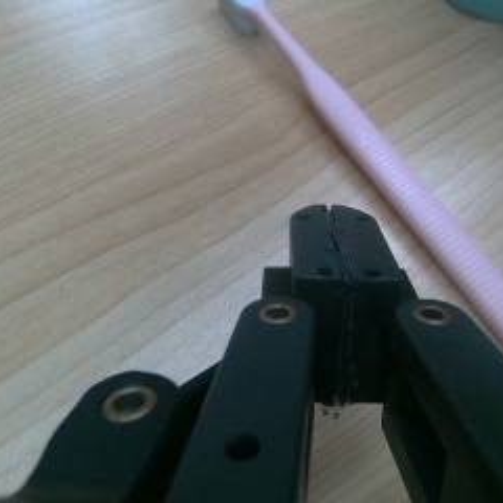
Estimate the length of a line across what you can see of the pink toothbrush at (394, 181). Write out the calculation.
Physical span ~ 1.2 cm
Endpoints: (381, 194), (409, 169)
Span in pixels = sqrt((409 - 381)**2 + (194 - 169)**2) = 38 px
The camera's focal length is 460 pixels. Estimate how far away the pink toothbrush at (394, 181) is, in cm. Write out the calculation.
Distance from the camera = focal length * physical span / span in pixels = 460 * 1.2 / 38 = 14.5 cm
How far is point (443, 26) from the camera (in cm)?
19.3
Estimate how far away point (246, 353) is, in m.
0.067
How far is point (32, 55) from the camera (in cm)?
17.3
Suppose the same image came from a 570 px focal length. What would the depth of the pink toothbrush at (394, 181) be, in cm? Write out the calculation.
Distance from the camera = focal length * physical span / span in pixels = 570 * 1.2 / 38 = 18.0 cm
